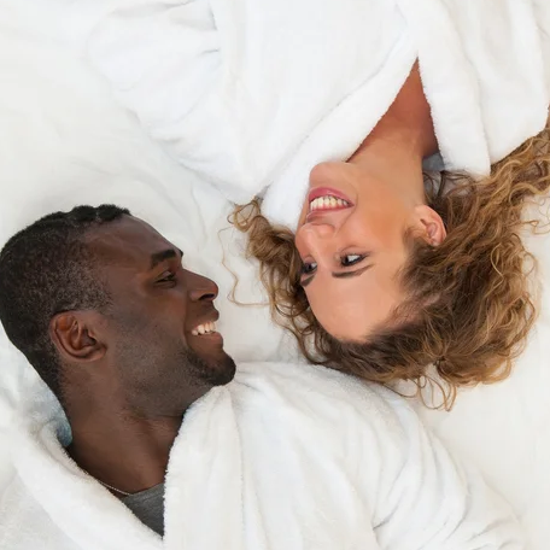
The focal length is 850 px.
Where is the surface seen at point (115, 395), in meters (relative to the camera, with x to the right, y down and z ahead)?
(-0.27, 0.20, 1.43)

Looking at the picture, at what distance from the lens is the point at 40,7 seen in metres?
1.62

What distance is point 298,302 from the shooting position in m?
1.67

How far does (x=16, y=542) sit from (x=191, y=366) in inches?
16.2

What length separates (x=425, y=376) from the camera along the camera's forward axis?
162cm

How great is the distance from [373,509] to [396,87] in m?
0.75

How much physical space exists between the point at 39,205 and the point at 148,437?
19.3 inches

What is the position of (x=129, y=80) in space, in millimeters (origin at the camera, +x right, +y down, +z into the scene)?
(-261, -350, 1540)

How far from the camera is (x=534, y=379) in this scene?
1616 millimetres

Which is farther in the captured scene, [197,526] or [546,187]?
[546,187]

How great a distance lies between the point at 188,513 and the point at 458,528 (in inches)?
18.7

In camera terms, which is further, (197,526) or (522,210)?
(522,210)

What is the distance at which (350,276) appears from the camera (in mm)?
1432

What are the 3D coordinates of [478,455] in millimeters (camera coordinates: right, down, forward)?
(387, 344, 1610)

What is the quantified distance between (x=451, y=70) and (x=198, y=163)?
1.62ft

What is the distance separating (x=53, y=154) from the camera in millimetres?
1623

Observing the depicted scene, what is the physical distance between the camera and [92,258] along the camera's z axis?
139 cm

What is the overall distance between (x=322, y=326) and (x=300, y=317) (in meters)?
0.14

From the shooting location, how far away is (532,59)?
60.8 inches

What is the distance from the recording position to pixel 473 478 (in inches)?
61.2
